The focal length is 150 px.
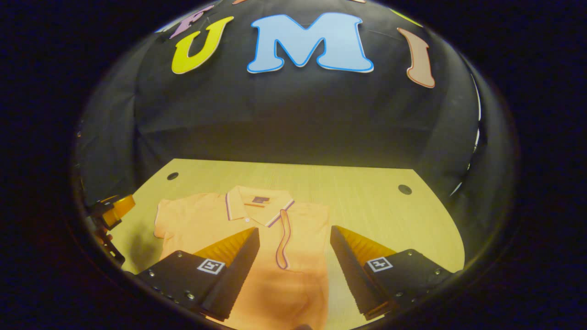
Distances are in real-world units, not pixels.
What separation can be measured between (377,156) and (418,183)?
197 millimetres

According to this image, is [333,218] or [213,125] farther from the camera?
[213,125]

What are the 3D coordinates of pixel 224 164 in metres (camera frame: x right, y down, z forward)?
(-0.253, -0.017, 0.490)

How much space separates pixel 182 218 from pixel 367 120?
1.915 feet

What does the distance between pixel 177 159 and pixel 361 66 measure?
79.9 cm

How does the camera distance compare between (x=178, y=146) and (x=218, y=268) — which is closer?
(x=218, y=268)

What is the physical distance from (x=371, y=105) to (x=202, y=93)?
1.749 ft

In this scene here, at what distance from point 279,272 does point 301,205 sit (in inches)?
7.30

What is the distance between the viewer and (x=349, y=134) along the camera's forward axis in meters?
0.413

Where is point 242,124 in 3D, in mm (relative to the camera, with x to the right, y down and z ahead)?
(-160, -156, 419)

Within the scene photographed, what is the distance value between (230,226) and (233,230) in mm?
14

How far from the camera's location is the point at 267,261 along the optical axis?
200 millimetres

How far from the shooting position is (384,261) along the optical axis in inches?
2.40

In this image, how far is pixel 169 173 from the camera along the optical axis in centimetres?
42.2

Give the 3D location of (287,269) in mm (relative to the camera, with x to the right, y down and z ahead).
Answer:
(-11, 187, 186)

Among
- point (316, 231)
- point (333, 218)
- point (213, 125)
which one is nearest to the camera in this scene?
point (316, 231)

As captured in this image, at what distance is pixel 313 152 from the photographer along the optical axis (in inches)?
18.35

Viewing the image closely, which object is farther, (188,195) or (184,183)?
(184,183)

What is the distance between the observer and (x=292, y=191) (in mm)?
381

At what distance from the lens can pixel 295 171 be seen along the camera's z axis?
464mm

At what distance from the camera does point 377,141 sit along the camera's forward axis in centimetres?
41.6

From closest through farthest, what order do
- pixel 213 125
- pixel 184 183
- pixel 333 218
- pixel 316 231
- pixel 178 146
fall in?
pixel 316 231 → pixel 333 218 → pixel 184 183 → pixel 213 125 → pixel 178 146

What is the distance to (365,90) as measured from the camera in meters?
0.318
